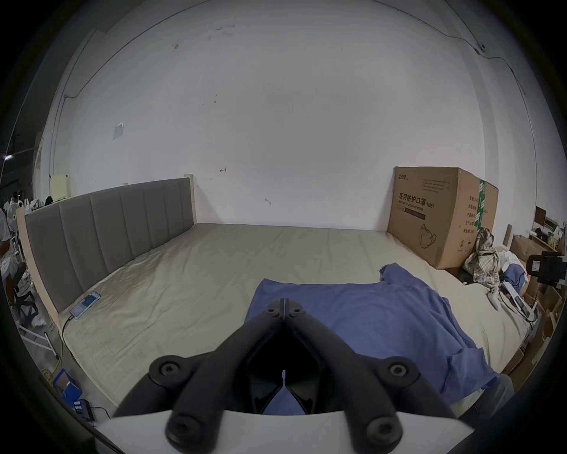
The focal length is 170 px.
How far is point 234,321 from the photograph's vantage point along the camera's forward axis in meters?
0.368

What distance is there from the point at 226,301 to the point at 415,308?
0.577 meters

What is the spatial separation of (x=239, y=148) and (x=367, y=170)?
0.902m

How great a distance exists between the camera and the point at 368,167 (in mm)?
1025

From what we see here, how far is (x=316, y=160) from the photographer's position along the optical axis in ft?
3.422

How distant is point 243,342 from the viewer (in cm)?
6.3

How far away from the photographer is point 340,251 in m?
0.787

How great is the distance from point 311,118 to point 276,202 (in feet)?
2.073

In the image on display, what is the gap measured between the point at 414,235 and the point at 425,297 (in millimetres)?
523

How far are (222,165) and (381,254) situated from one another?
1.151m

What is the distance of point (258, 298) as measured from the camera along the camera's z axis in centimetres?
45.2

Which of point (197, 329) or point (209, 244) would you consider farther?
point (209, 244)

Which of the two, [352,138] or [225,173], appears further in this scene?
[225,173]

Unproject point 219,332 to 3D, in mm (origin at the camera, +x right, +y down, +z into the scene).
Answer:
(-152, 248, 329)

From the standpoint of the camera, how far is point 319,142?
1.004 meters

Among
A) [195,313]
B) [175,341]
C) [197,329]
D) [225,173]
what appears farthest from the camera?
[225,173]

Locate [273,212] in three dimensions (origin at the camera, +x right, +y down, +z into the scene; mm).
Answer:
(-72, -105, 1171)

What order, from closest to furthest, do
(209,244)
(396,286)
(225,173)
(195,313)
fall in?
(195,313)
(396,286)
(209,244)
(225,173)

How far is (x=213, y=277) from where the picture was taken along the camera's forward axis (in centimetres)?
54.5

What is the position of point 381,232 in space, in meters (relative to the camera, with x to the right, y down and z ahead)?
(0.721, 0.035, 1.100)

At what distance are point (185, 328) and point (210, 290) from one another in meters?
0.166

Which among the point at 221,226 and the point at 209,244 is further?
the point at 221,226

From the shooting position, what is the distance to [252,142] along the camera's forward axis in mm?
1036
